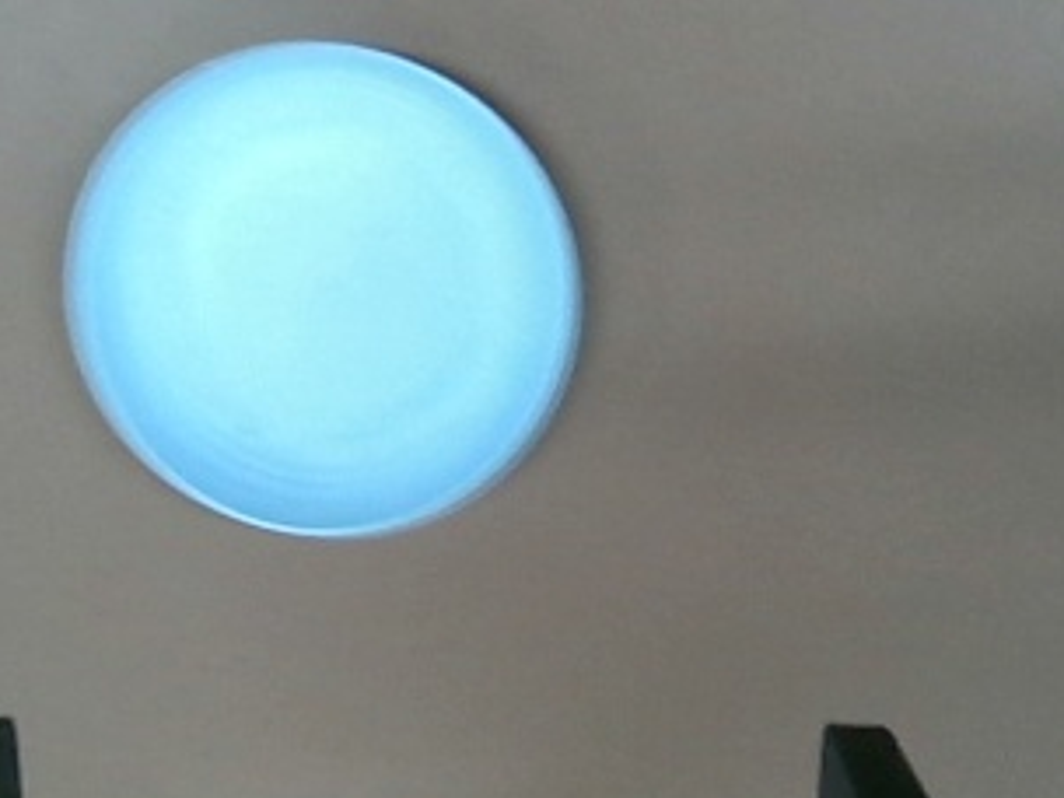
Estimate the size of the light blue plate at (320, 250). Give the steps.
Actual size ≈ 20.4 cm
Edge pixels: (68, 288), (579, 288)
Apparent size = 579 - 68 = 511 px
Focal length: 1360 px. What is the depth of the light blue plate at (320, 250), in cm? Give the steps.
Distance from the camera = focal length * actual size / apparent size = 1360 * 20.4 / 511 = 54.3 cm
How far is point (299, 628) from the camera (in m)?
0.591
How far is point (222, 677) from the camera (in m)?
0.595
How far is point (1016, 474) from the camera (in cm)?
57.7
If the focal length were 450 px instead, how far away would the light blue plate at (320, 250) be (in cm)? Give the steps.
Distance from the camera = focal length * actual size / apparent size = 450 * 20.4 / 511 = 18.0 cm
